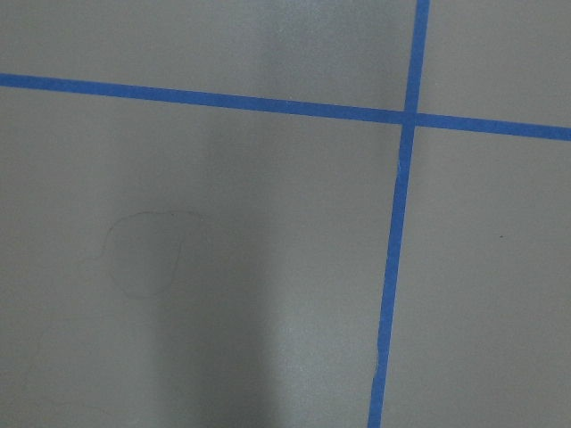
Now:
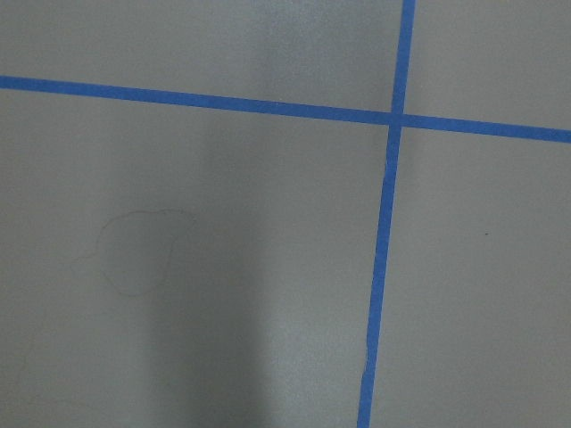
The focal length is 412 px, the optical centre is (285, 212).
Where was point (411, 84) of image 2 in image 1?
[425, 82]
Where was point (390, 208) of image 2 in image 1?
[402, 209]
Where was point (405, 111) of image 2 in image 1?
[419, 110]
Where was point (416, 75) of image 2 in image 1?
[430, 72]
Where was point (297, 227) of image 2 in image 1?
[307, 229]
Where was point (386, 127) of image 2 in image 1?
[399, 126]
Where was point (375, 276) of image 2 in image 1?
[386, 279]
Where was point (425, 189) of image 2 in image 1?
[438, 190]
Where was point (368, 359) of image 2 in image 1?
[378, 363]
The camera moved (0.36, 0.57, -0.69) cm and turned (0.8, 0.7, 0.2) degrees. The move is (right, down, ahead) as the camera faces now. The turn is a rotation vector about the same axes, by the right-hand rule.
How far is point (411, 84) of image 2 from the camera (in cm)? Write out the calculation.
Match in image 1: (425, 82)
Lens distortion: small
Corrected for the turn = (425, 82) rotated by (-0.8, -0.7, -0.2) degrees = (418, 88)
Parallax in x = 418 − 411 = 7 px, too small to triangulate
Estimated depth ≈ 32.9 cm
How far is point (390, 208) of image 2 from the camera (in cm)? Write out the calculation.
Match in image 1: (402, 209)
Lens distortion: small
Corrected for the turn = (402, 209) rotated by (-0.8, -0.7, -0.2) degrees = (397, 214)
Parallax in x = 397 − 390 = 7 px, too small to triangulate
Estimated depth ≈ 33.2 cm
